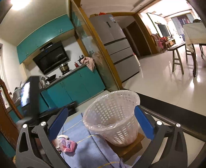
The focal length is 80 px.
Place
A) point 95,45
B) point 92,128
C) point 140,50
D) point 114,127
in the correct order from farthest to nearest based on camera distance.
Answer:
point 140,50 → point 95,45 → point 92,128 → point 114,127

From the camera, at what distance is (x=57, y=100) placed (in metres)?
1.598

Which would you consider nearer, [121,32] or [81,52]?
[121,32]

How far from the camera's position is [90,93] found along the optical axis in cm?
181.4

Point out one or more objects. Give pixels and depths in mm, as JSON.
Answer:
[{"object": "grey fridge", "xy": [116, 42], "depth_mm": 1678}]

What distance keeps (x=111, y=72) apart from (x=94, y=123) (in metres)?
0.874

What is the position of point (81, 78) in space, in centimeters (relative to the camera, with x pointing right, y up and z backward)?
(-46.2, 11.7, -170.7)

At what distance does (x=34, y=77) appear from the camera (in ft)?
0.372

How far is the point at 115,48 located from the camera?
1.693 metres

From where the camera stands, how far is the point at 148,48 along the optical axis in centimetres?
330.0

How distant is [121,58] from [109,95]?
1522mm

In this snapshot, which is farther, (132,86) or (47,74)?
(47,74)

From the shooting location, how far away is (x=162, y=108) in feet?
2.072

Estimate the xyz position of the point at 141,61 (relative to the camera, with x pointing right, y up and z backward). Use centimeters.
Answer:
(161.2, 89.4, -284.5)

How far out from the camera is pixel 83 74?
1711 millimetres

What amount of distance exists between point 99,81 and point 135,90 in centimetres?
86.8

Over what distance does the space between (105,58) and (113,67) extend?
355mm

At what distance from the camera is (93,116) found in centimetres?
39.9
